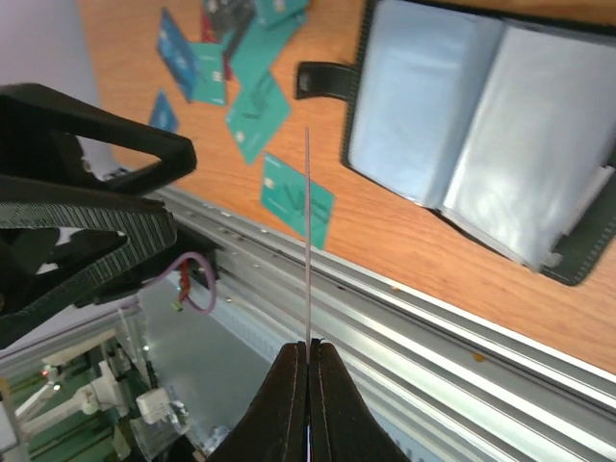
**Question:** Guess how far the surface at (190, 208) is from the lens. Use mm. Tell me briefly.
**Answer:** Close to 479mm.

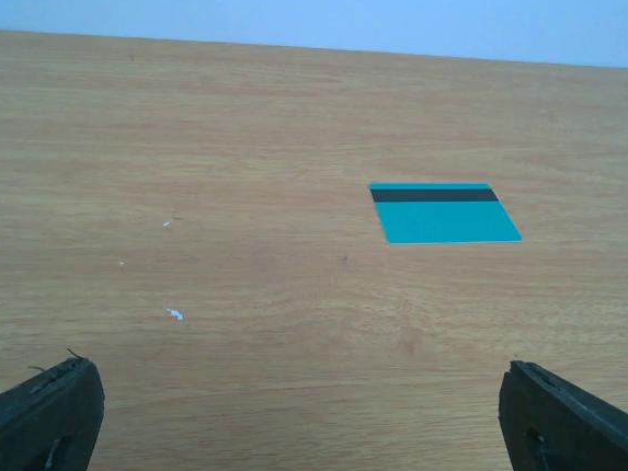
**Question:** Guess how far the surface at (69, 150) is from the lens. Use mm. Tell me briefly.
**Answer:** Close to 274mm.

